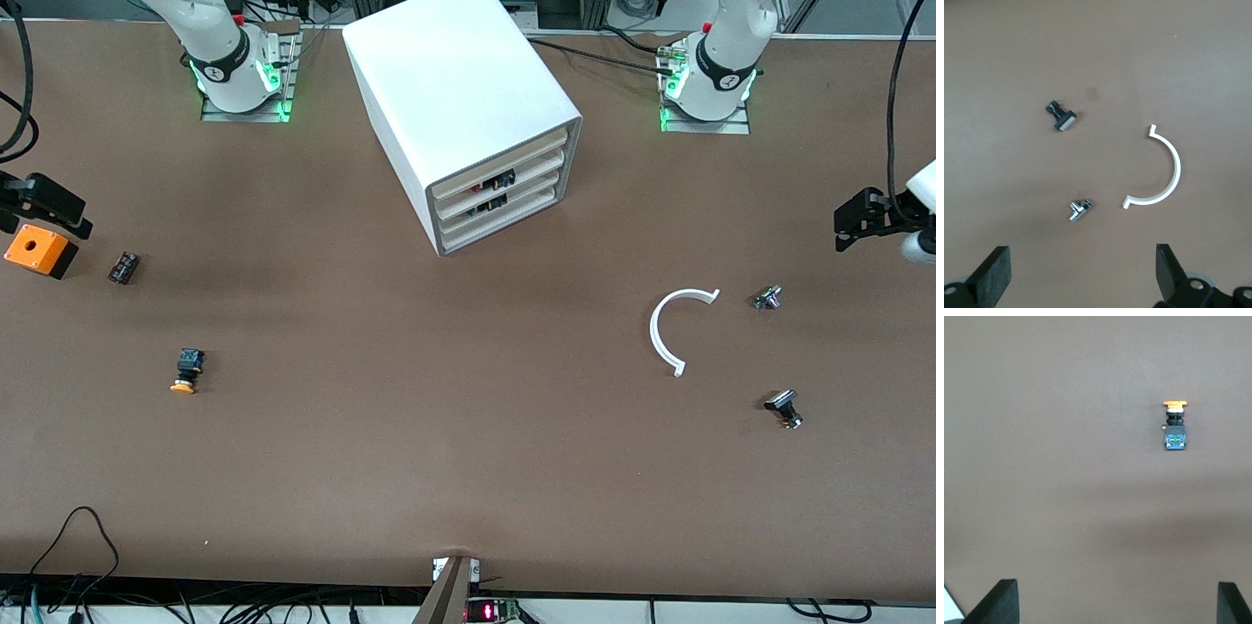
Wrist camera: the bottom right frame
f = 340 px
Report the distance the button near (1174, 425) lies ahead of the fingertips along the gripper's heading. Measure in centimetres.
about 41 centimetres
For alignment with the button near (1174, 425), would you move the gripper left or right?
right
